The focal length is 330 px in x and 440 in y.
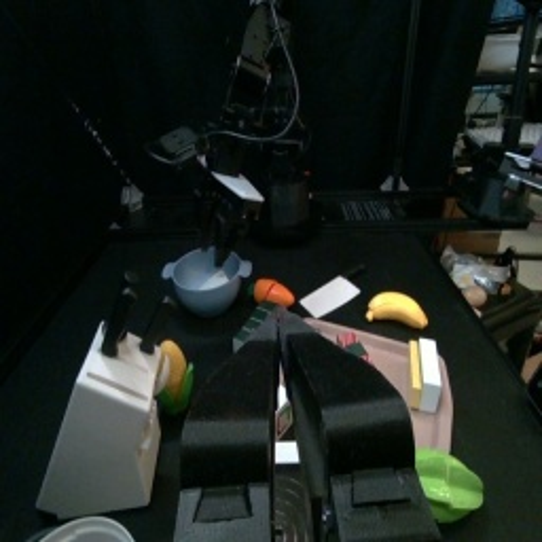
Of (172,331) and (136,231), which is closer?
(172,331)

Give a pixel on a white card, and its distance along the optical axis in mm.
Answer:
(329, 297), 552 mm

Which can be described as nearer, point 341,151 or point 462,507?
point 462,507

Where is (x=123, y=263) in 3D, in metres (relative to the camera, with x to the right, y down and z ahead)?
(-0.292, -0.015, 0.652)

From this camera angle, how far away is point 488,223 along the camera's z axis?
729mm

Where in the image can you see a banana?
(396,310)

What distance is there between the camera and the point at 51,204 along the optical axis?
61.3 centimetres

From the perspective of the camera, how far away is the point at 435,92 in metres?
0.814

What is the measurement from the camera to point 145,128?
870 millimetres

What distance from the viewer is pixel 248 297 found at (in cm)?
55.7

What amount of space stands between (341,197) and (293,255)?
266 millimetres

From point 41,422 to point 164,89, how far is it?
651mm

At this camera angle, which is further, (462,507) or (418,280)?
(418,280)

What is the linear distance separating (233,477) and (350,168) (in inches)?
34.55

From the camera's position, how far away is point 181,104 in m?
0.843

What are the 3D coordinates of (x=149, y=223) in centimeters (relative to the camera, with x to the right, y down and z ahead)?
(-28.5, -8.8, 77.1)

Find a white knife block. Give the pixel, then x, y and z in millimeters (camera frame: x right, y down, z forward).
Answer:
[102,420], at (-145, 95, 283)

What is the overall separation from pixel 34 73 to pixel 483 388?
31.67 inches

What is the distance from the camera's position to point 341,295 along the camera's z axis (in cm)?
55.6

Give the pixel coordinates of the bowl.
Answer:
(208,280)

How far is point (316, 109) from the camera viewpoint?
0.840 m
